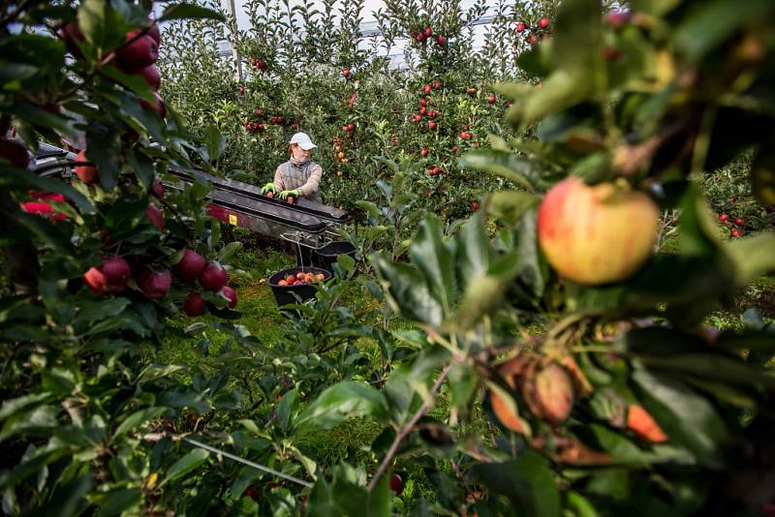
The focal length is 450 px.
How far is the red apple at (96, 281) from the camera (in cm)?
80.4
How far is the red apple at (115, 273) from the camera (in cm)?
81.7
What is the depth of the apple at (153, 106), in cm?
86.5
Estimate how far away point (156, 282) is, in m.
0.910
